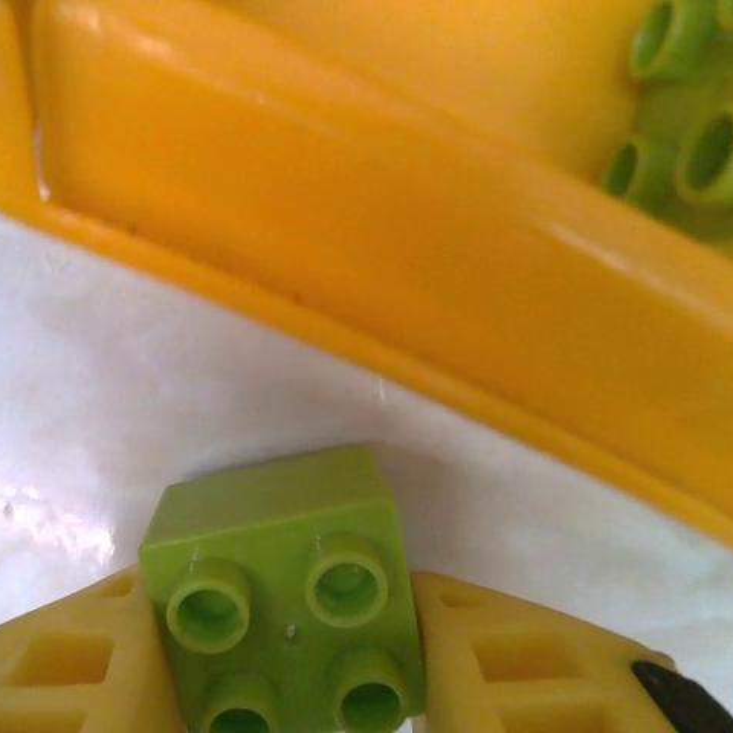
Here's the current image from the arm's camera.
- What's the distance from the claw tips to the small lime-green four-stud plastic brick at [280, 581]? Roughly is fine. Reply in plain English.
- The small lime-green four-stud plastic brick at [280, 581] is located 20 millimetres from the end effector's fingertips.
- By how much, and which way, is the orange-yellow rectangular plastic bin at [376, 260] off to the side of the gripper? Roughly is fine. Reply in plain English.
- Centering the tool tip on the orange-yellow rectangular plastic bin at [376, 260] calls for a sideways translation of 7 millimetres to the right.
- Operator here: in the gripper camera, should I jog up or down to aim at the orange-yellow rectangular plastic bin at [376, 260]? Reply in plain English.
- In the camera picture, the jaws need to travel toward the orange-yellow rectangular plastic bin at [376, 260] by going up.
